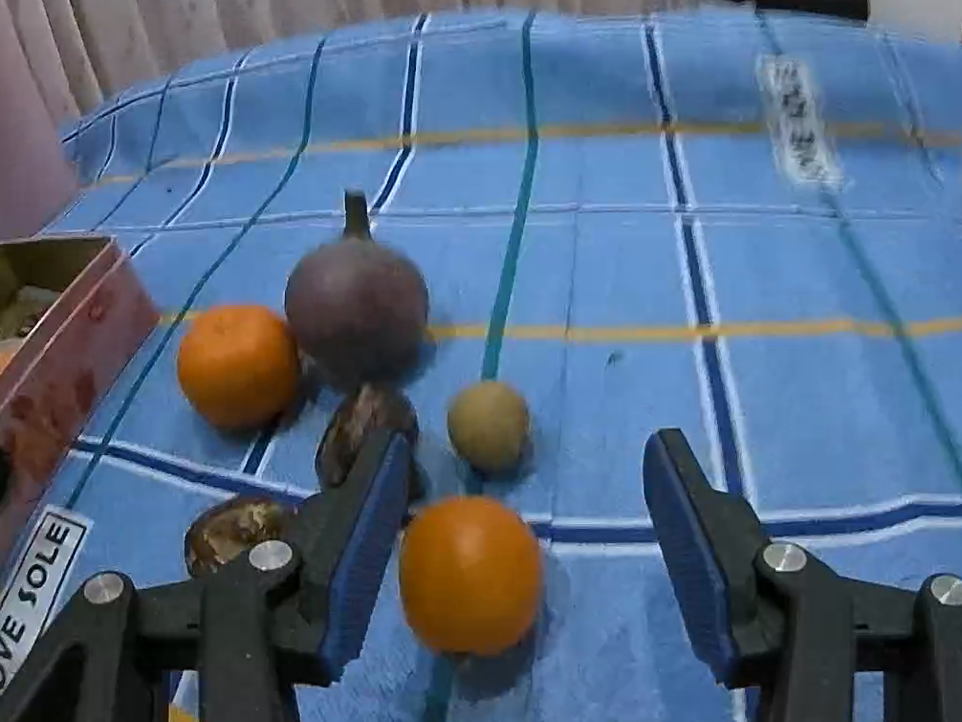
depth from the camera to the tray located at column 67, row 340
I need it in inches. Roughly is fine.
8
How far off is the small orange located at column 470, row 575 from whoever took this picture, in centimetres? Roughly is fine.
12
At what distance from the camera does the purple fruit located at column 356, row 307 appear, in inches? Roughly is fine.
7
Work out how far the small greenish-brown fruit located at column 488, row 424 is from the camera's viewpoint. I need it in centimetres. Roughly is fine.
16
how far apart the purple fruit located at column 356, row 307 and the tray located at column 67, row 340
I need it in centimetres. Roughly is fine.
14
